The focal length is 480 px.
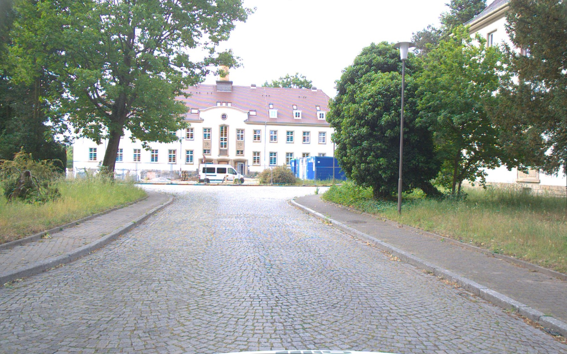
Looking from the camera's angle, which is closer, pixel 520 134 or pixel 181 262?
pixel 181 262

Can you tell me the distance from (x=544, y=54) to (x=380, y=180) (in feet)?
26.4

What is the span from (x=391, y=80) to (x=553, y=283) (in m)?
12.6

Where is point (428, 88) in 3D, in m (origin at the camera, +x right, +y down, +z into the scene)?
(5.22, -3.03, 17.69)

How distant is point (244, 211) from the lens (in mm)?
18446

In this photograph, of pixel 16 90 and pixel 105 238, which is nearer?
pixel 105 238

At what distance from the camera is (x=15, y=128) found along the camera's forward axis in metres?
31.0

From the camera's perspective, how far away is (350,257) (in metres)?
9.11

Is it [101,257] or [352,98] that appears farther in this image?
[352,98]

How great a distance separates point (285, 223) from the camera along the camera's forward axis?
14848 millimetres

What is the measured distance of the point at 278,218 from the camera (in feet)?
54.1

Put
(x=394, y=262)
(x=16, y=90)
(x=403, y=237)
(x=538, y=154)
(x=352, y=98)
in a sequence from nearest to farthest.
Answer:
1. (x=394, y=262)
2. (x=403, y=237)
3. (x=538, y=154)
4. (x=352, y=98)
5. (x=16, y=90)

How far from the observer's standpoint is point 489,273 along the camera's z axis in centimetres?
774

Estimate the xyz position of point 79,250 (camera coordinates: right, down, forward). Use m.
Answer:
(-4.05, 1.41, 9.26)

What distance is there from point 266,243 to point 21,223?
20.6 feet

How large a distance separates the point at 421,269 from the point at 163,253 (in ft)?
16.1

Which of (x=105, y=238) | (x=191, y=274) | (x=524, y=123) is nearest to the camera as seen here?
(x=191, y=274)

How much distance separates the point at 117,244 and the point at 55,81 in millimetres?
25277

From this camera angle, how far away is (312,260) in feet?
28.0

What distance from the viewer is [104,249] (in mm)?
10090

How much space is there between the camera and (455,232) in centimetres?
1154

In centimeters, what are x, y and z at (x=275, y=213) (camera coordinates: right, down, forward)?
(-49, 145, 1853)

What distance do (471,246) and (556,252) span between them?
1.93 metres
